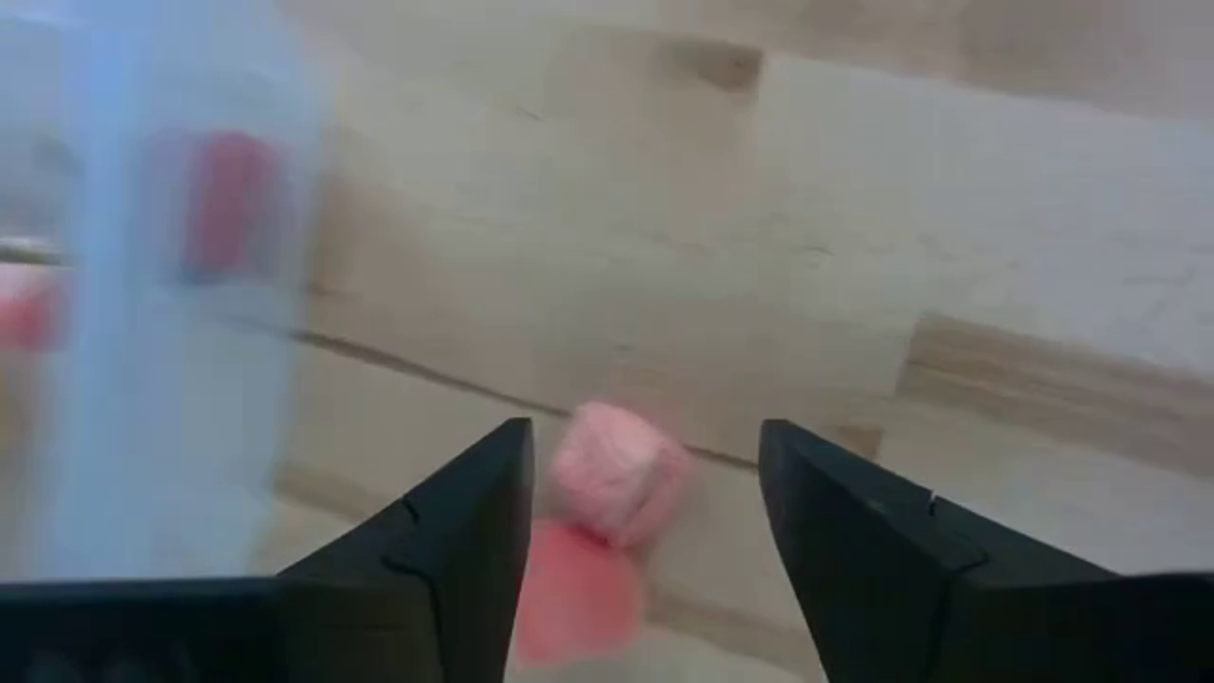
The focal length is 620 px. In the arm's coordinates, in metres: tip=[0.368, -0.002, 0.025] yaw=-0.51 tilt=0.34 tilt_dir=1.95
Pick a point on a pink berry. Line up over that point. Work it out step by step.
Pink berry: pixel (617, 473)
Spot straight below the gripper: (688, 406)
Gap right in the image ~ -0.012 m
Gap up in the image ~ -0.011 m
Image right, in the arm's axes = (cos(yaw), sin(yaw)) = (cos(-0.51), sin(-0.51)) = (0.873, -0.488)
Image up, in the arm's axes = (-sin(yaw), cos(yaw)) = (0.488, 0.873)
Move = gap right * image right + gap up * image up = -0.012 * (0.873, -0.488) + (-0.011) * (0.488, 0.873) = (-0.016, -0.004) m
New position = tip + move = (0.368, -0.002) + (-0.016, -0.004) = (0.352, -0.006) m
Distance to move = sqrt((-0.016)**2 + (-0.004)**2) = 0.016 m
Lined up to begin with (within 0.02 m)? 0.016 < 0.02, so yes
